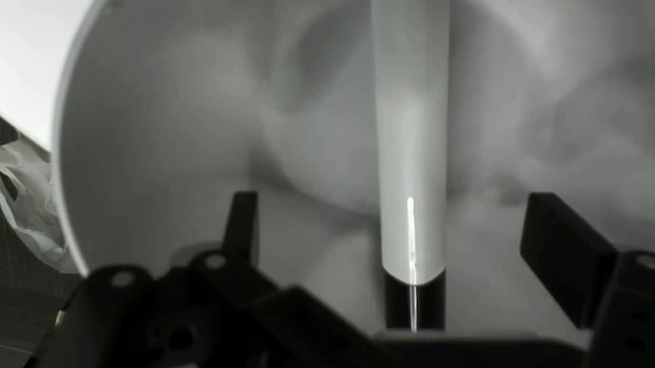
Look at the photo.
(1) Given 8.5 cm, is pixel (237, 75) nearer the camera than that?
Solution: No
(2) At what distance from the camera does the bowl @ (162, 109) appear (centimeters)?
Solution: Close to 14.4 cm.
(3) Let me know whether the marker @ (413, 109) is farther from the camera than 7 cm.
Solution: Yes
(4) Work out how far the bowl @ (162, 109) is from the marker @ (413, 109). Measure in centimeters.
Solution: Roughly 7.1 cm.
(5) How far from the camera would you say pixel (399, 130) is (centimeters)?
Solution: Estimated at 15.7 cm.
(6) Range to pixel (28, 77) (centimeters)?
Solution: 18.7 cm.
